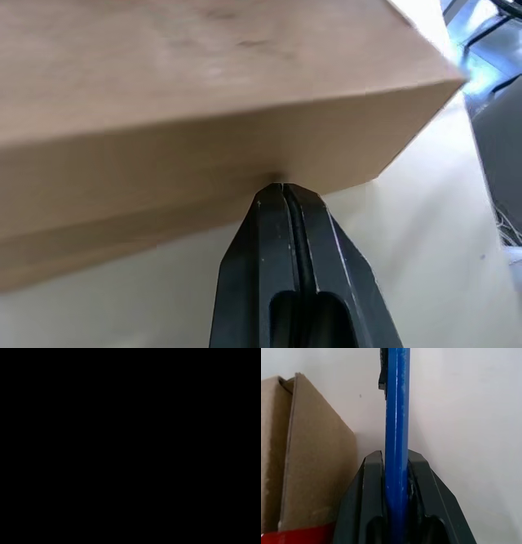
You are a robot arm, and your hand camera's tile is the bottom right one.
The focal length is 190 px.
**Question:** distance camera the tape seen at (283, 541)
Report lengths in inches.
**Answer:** 2.1 in.

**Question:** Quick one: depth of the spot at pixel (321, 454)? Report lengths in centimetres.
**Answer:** 7.2 cm.

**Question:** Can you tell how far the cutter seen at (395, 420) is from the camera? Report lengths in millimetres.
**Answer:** 62 mm.

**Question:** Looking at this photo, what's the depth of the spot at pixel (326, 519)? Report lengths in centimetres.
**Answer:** 6.7 cm.

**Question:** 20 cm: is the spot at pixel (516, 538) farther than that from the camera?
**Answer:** No.

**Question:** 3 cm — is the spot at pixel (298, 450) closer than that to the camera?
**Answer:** No.

